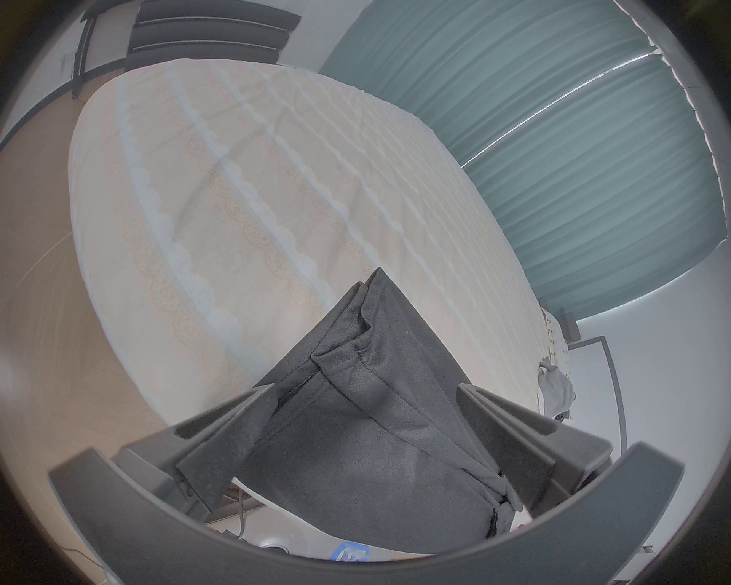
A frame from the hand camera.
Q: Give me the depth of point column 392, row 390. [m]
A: around 0.154 metres
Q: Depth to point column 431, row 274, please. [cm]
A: around 28.3 centimetres
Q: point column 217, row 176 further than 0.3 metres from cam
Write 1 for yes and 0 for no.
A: 0
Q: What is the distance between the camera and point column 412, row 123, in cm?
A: around 69.3 centimetres
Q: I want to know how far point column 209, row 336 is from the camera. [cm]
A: around 10.1 centimetres
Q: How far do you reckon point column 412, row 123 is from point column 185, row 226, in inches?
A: around 38.2 inches
